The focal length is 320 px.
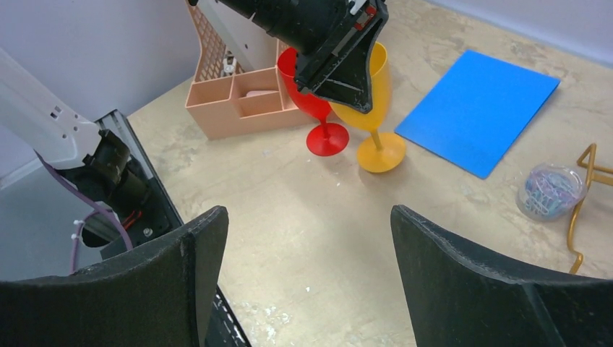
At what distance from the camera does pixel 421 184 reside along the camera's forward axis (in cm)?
46.4

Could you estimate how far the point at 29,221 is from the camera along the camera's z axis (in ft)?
1.89

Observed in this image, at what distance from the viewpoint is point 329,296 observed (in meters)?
0.40

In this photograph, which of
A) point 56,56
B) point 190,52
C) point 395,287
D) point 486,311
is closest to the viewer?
point 486,311

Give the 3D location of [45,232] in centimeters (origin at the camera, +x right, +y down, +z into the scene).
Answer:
(-47.8, 9.6, 55.4)

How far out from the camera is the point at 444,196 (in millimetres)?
447

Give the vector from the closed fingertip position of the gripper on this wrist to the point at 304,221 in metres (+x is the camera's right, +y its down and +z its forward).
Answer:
(-0.010, 0.049, 0.321)

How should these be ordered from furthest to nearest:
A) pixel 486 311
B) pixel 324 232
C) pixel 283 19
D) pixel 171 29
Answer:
pixel 171 29 → pixel 324 232 → pixel 283 19 → pixel 486 311

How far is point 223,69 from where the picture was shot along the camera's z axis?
0.69 meters

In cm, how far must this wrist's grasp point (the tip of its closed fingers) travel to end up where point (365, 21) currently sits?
17.1

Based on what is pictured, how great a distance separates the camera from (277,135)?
58.0cm

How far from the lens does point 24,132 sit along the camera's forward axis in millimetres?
368

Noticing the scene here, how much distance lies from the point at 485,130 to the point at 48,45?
2.582ft

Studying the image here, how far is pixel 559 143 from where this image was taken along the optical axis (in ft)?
1.49

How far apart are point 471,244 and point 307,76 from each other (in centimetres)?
22.3

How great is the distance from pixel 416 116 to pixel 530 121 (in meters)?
0.17

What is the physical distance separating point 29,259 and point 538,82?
2.945ft

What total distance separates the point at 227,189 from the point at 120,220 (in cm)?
18.3

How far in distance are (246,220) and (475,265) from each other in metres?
0.44

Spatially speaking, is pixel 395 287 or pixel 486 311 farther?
pixel 395 287

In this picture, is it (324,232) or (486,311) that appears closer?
(486,311)

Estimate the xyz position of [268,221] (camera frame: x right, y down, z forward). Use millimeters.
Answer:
(-67, 66, 484)

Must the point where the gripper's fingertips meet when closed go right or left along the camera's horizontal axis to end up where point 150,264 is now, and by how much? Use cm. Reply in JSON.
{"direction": "left", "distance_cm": 4.0}

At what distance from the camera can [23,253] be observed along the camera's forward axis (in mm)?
537

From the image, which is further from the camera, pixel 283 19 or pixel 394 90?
pixel 394 90

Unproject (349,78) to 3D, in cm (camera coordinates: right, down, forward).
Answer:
(3.7, -9.9, 31.0)

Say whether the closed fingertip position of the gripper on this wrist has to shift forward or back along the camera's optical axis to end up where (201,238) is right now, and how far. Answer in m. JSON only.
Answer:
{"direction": "back", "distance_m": 0.037}
